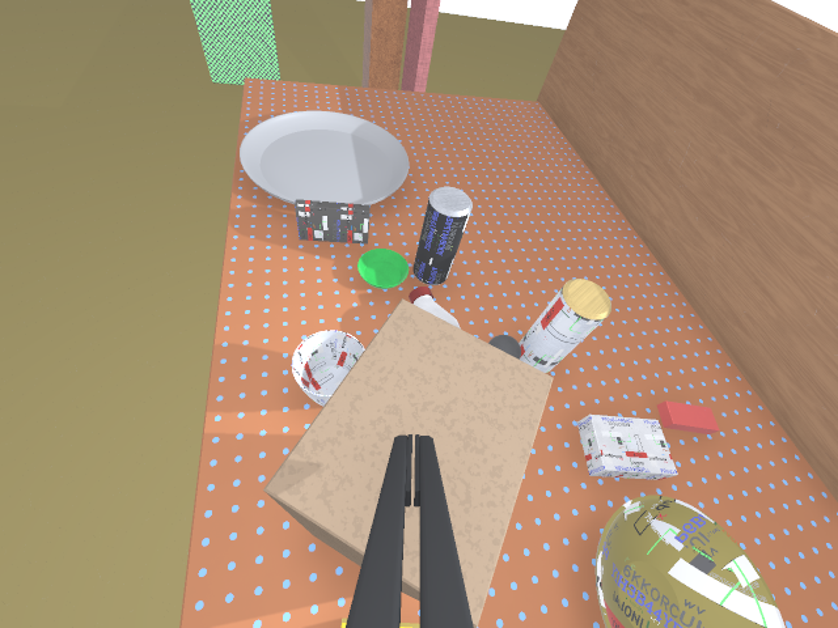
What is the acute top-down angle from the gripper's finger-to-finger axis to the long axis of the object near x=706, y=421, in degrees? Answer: 4
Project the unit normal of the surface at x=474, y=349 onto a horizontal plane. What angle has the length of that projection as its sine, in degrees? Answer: 0
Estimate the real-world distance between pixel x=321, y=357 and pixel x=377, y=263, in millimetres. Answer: 175
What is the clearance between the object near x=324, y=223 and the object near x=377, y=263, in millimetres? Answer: 30
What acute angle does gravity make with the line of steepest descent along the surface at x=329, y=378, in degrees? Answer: 90
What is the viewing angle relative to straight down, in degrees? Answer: 36
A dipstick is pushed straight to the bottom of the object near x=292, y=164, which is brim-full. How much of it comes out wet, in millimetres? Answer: 21
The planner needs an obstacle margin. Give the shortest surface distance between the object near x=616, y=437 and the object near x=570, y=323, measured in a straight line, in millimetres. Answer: 67
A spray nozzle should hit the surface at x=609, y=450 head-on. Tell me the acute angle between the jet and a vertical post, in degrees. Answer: 0
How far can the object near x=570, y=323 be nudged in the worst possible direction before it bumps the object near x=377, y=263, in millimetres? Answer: 174
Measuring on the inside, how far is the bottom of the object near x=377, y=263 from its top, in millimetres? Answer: 15
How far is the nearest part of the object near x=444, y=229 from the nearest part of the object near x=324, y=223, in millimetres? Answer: 79
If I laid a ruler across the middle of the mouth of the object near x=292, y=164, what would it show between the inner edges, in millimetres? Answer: 275
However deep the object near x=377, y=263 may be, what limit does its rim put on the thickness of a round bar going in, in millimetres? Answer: 68
